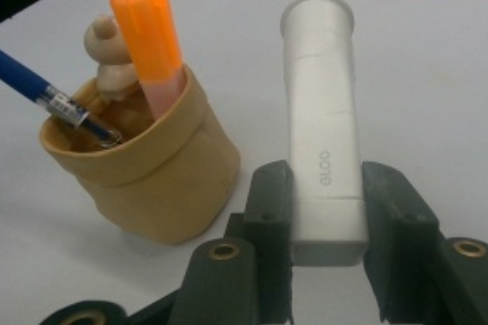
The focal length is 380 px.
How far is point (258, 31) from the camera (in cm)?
36.7
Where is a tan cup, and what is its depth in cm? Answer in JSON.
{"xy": [158, 183], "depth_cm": 17.8}
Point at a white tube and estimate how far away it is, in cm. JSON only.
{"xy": [327, 220], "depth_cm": 8.1}
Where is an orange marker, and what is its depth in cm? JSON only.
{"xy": [165, 76], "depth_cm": 16.5}
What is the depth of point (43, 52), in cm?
41.0
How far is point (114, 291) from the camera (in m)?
0.201
